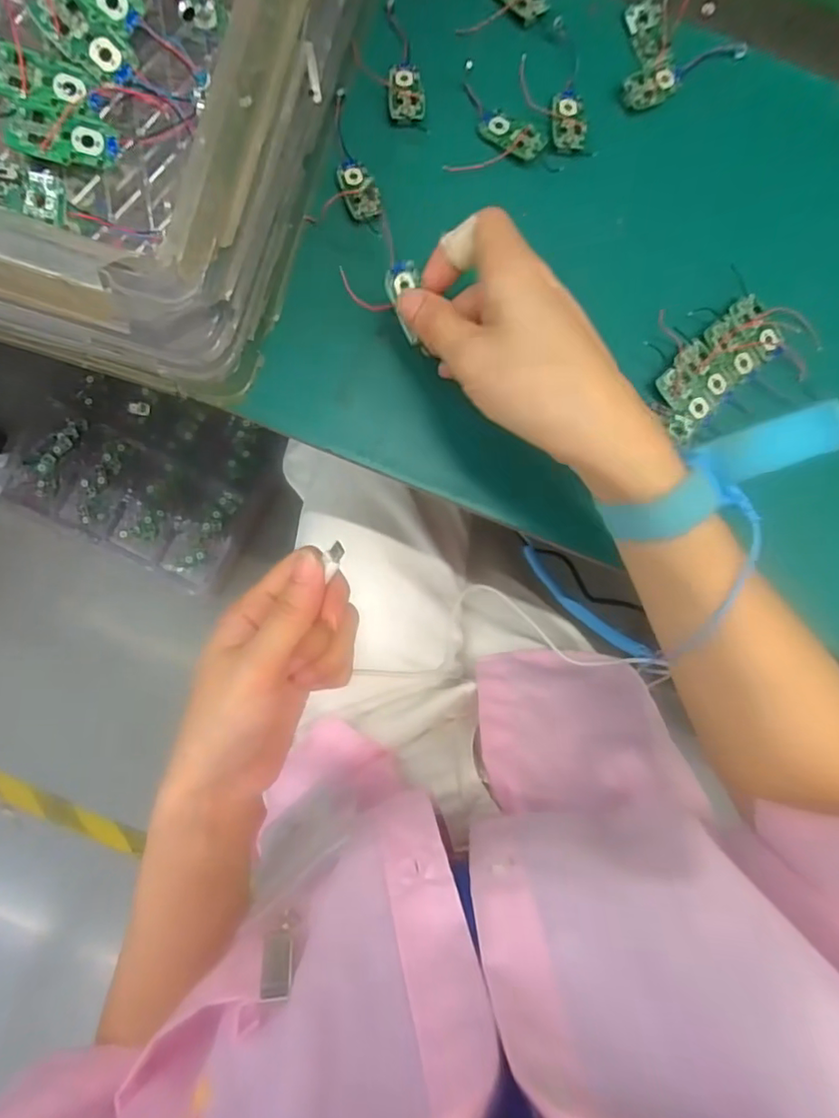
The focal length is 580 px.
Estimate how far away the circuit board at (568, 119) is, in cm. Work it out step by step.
Edge pixels: (566, 91), (570, 155)
True span ≈ 3.6 cm
Apparent span = √((570 − 566)² + (155 − 91)²) = 64 px
Depth = focal length × true span ÷ apparent span = 580 × 3.6 ÷ 64 = 32.6 cm
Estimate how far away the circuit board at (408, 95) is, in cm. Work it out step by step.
Edge pixels: (404, 64), (408, 125)
True span ≈ 3.4 cm
Apparent span = √((408 − 404)² + (125 − 64)²) = 61 px
Depth = focal length × true span ÷ apparent span = 580 × 3.4 ÷ 61 = 32.3 cm
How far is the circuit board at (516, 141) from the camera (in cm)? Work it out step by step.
Edge pixels: (478, 124), (544, 149)
True span ≈ 3.9 cm
Apparent span = √((544 − 478)² + (149 − 124)²) = 71 px
Depth = focal length × true span ÷ apparent span = 580 × 3.9 ÷ 71 = 31.9 cm
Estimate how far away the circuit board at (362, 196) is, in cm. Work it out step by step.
Edge pixels: (347, 161), (371, 223)
True span ≈ 3.7 cm
Apparent span = √((371 − 347)² + (223 − 161)²) = 66 px
Depth = focal length × true span ÷ apparent span = 580 × 3.7 ÷ 66 = 32.5 cm
